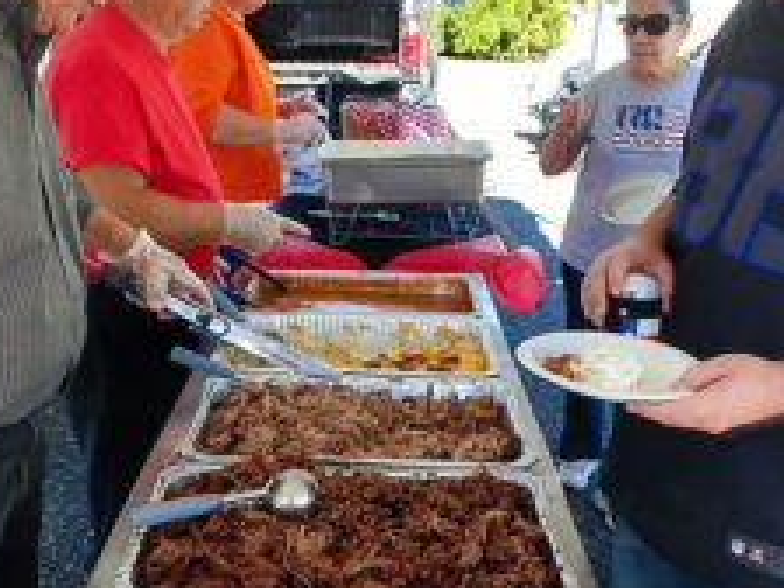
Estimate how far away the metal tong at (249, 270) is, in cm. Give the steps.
Edge pixels: (212, 283), (281, 283)
Actual size ≈ 26.3 cm
Size in the image = 281 - 212 = 69 px
Focal length ≈ 1000 px
Depth = focal length · actual size / size in the image = 1000 · 26.3 / 69 = 381.2 cm
